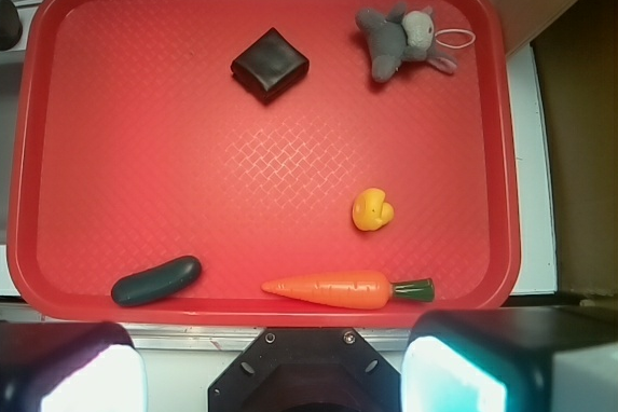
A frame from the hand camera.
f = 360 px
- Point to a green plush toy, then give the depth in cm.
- Can't see any green plush toy.
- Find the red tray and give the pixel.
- (148, 148)
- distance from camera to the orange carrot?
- 26.0 cm.
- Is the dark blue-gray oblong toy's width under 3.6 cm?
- Yes.
